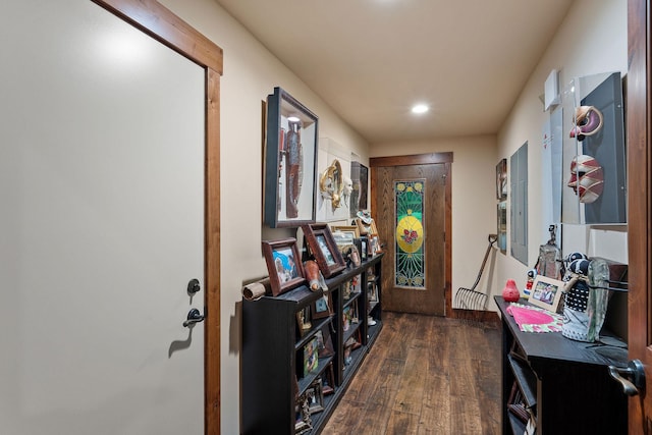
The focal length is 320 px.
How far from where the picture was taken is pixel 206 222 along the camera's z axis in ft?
4.89

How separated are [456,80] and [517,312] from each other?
181 cm

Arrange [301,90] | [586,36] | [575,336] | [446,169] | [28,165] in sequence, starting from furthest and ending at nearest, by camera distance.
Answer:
1. [446,169]
2. [301,90]
3. [586,36]
4. [575,336]
5. [28,165]

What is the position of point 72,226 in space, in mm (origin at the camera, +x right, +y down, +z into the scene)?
(-755, 27, 966)

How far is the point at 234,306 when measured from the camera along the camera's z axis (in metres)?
1.70

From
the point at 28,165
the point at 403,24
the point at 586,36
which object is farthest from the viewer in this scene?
the point at 403,24

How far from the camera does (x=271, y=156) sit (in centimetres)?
190

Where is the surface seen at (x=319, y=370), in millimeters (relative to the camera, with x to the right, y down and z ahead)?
(-44, 1011, 2145)

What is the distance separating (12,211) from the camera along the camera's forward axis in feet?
2.72

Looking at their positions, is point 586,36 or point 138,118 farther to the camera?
point 586,36

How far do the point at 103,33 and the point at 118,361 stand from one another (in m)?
1.08

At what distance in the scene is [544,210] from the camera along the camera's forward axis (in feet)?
6.70

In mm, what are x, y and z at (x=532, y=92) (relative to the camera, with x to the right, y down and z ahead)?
(1494, -907, 2348)

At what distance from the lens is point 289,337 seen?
65.1 inches

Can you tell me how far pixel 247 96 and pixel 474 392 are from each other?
8.55ft

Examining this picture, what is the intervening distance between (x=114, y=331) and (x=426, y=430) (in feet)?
6.16

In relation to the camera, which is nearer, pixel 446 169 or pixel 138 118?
pixel 138 118

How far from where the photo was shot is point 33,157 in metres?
0.87

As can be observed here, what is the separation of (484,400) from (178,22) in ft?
9.57

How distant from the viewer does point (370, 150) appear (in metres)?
4.66

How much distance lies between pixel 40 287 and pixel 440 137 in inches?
169

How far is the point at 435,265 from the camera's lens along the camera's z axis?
14.3ft
